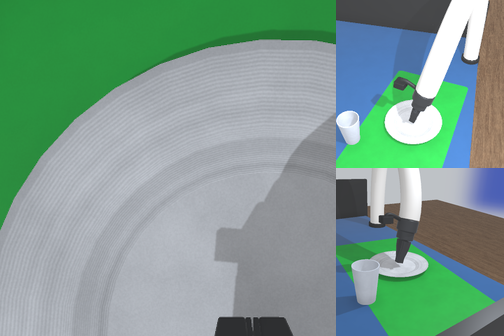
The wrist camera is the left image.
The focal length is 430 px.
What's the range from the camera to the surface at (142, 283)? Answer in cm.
16.4 cm
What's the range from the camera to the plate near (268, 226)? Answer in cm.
15.4 cm
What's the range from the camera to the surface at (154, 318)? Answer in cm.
16.2 cm
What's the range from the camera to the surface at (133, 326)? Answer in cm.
16.4 cm
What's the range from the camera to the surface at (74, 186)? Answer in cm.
16.5 cm
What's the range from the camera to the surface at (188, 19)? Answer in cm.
17.2 cm
